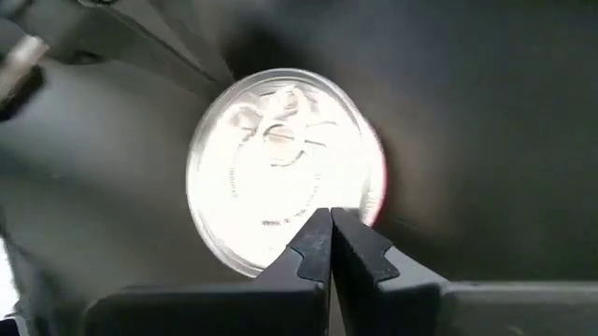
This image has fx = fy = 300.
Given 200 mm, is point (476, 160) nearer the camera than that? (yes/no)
Yes
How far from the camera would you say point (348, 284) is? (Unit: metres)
0.080 m
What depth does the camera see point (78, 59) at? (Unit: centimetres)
12.2 cm
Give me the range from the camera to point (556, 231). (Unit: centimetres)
10.9 cm
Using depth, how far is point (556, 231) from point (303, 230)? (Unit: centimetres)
9.5 cm
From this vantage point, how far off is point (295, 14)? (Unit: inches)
6.3 in
